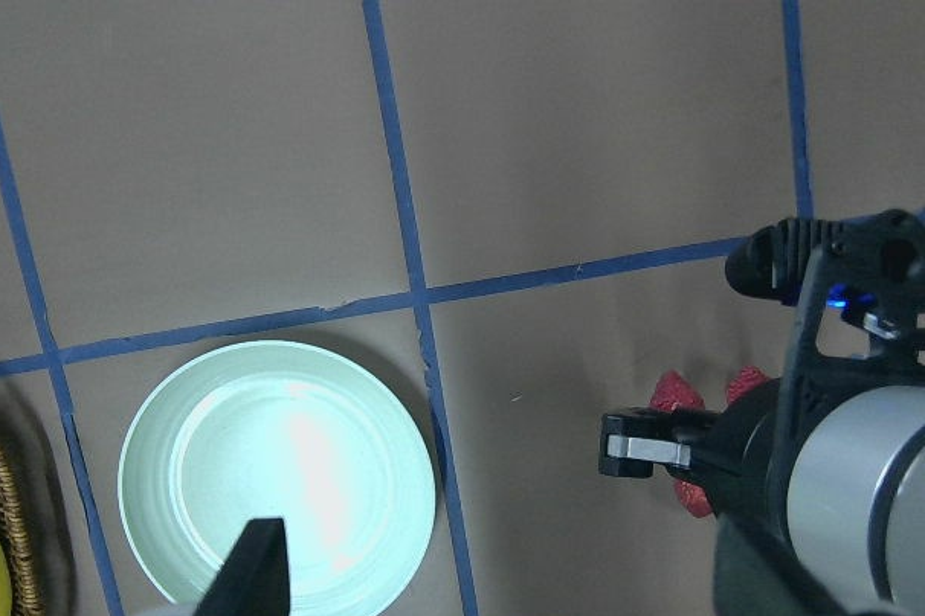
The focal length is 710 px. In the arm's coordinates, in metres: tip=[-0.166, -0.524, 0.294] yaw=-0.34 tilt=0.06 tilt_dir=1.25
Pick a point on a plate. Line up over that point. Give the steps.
Plate: pixel (264, 427)
Going straight down, the gripper lands at: (478, 357)
Error right in the image ≈ -0.137 m
Error up in the image ≈ -0.044 m
Image right, in the arm's axes = (cos(yaw), sin(yaw)) = (cos(-0.34), sin(-0.34)) = (0.943, -0.333)
Image up, in the arm's axes = (-sin(yaw), cos(yaw)) = (0.333, 0.943)
Move = error right × image right + error up × image up = -0.137 × (0.943, -0.333) + (-0.044) × (0.333, 0.943) = (-0.144, 0.004) m
New position = tip + move = (-0.166, -0.524) + (-0.144, 0.004) = (-0.310, -0.520) m
Distance to move = √((-0.144)² + 0.004²) = 0.144 m
Lined up before the move (within 0.02 m)? 0.144 ≥ 0.02, so no
